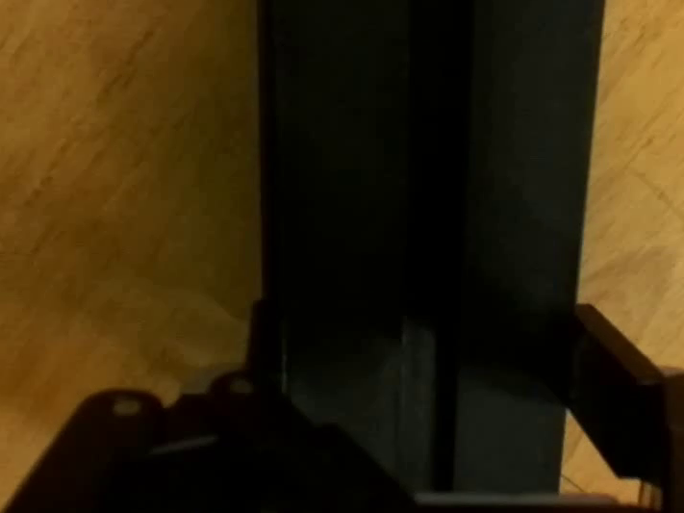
1. Along the viewing direction, how far away is point (x=583, y=406) (m)?
0.155 m
2. So how far away from us is point (x=184, y=179) in this picture (m)?
0.175 m
3. What's the depth to point (x=39, y=77) (m)?
0.160 m
4. Depth to point (x=348, y=28), please. Give it in m.
0.134 m
